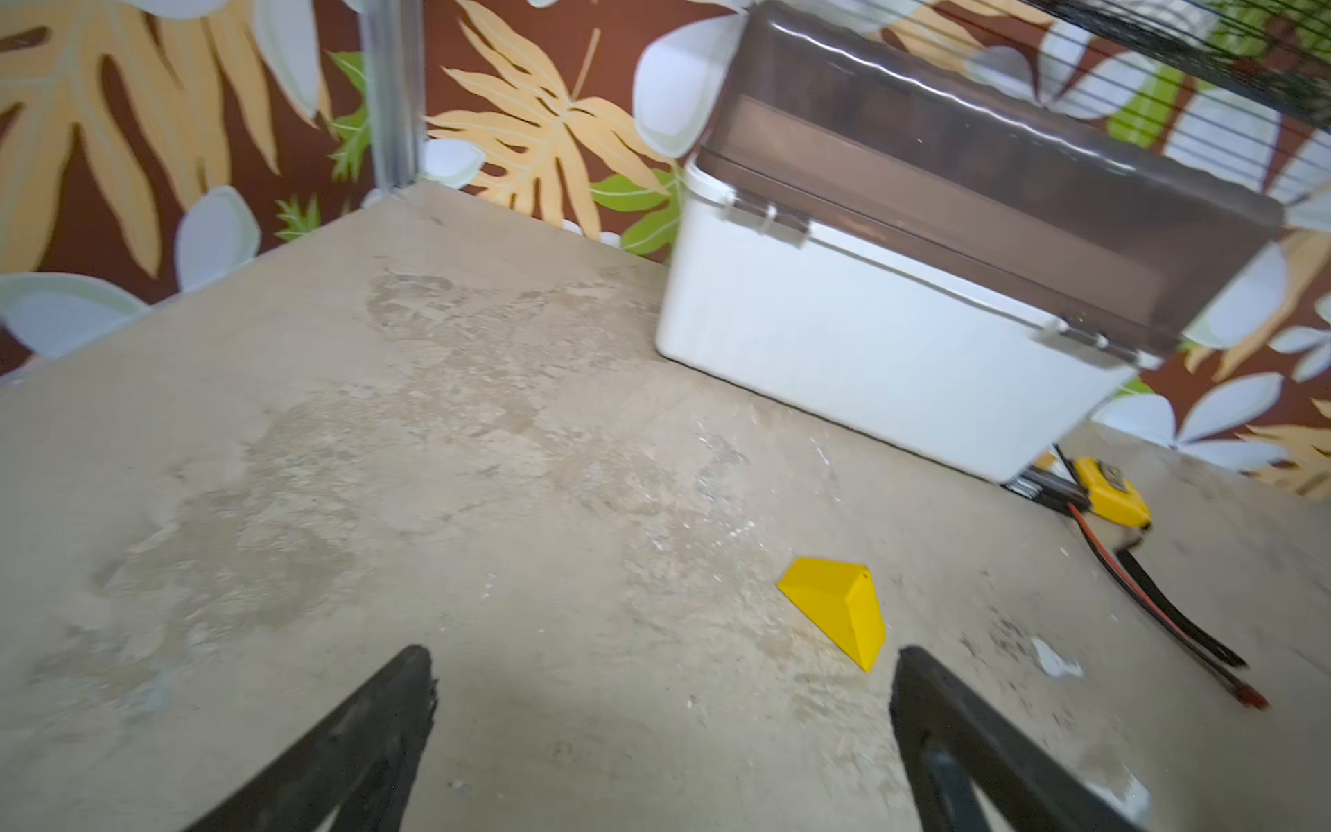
**To get the brown lid out of the picture by the shortest sideways route, do I slide it left or right?**
right

**Does hugging the right side of the frame give more or less clearance from the brown lid than hugging the left side?**
less

